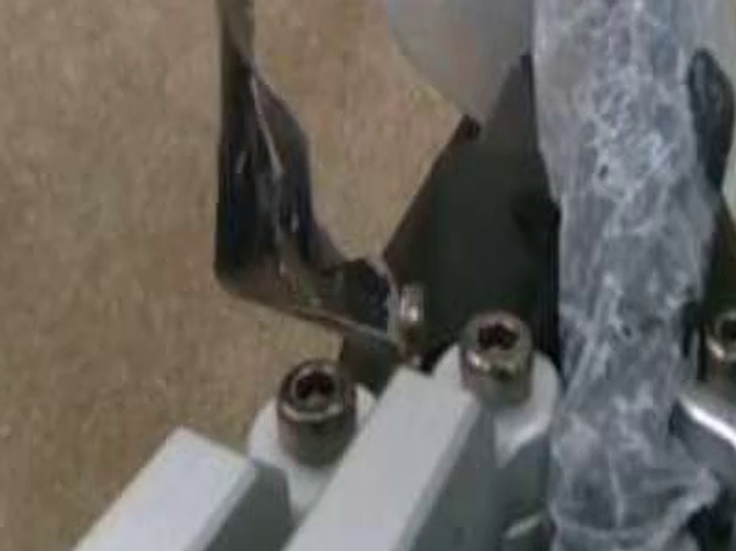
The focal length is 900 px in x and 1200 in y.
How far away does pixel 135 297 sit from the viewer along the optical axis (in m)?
0.444

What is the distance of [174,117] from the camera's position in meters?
0.483

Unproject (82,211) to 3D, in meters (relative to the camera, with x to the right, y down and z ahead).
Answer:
(-0.138, -0.025, 0.457)

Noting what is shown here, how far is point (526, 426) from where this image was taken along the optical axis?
98 millimetres

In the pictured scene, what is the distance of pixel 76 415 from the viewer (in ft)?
1.380

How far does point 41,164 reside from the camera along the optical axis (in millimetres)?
464

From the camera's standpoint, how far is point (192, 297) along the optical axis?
448 mm

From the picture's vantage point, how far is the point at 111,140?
474 mm

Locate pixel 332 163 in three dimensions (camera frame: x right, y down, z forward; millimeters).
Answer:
(-17, -45, 477)

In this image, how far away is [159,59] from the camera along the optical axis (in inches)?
19.53

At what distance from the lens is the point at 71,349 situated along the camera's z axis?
43.2cm

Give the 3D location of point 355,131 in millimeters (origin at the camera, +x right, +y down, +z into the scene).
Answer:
(-6, -59, 485)
